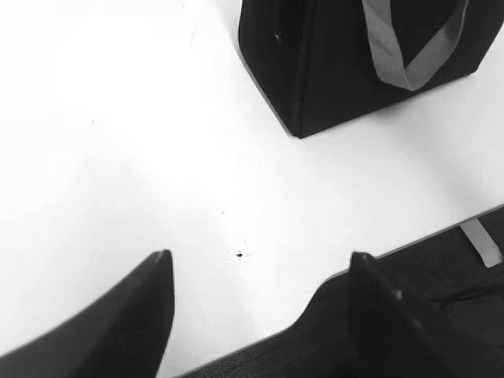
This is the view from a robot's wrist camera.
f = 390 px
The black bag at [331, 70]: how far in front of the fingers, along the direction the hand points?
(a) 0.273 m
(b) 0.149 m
a
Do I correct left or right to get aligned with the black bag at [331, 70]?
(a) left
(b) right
b
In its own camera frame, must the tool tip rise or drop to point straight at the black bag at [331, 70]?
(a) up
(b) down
a
